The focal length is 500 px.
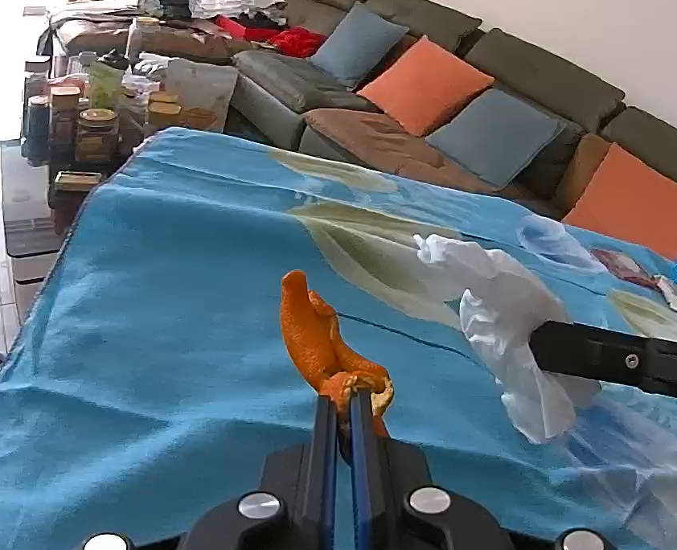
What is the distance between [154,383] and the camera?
0.195 meters

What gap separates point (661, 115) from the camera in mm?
1486

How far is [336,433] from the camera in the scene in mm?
108

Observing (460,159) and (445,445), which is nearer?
(445,445)

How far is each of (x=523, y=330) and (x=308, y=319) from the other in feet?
0.267

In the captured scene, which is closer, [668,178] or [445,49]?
[668,178]

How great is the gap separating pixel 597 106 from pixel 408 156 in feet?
2.509

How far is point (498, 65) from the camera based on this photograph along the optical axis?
185.3 cm

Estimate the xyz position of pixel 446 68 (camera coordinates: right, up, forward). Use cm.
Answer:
(43.7, 83.4, 184.4)

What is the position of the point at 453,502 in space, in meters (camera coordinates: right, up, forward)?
(0.020, -0.039, 0.077)

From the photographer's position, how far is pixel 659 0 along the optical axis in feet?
4.560

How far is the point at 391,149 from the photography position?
1597 millimetres

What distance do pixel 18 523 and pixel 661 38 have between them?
6.928 ft

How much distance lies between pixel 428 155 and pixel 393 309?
1.478 m

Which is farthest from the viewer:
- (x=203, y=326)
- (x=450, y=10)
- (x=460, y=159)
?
(x=450, y=10)

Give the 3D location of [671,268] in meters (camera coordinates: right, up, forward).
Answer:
(0.451, 0.009, 0.559)

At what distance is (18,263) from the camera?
0.647 m

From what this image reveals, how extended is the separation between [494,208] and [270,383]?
0.361 m

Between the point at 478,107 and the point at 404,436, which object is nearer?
the point at 404,436

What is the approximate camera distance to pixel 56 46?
1.907 meters

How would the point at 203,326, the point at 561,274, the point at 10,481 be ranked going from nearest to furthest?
the point at 10,481
the point at 203,326
the point at 561,274

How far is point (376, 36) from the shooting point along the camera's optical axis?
210.1cm

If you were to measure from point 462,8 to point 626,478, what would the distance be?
2422 millimetres
